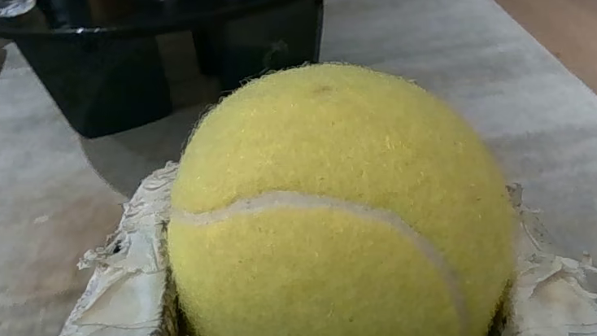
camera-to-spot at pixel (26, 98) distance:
1.44 metres
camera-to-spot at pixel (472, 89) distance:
1.33 metres
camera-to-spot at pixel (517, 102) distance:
1.28 metres
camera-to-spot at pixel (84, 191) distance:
1.13 metres
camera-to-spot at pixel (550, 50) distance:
1.45 metres
